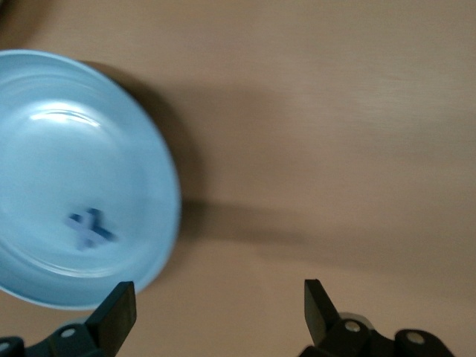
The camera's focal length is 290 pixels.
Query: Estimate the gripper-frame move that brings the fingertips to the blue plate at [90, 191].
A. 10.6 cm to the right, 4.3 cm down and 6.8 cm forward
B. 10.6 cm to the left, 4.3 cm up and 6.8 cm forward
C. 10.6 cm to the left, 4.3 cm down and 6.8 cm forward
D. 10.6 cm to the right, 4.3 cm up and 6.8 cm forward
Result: B
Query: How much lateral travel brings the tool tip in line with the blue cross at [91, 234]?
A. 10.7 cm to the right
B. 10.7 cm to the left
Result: B
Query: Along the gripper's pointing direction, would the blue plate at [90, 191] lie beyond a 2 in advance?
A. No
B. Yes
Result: B
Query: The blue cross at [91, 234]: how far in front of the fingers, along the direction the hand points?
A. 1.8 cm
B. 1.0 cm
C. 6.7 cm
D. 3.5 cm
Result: C
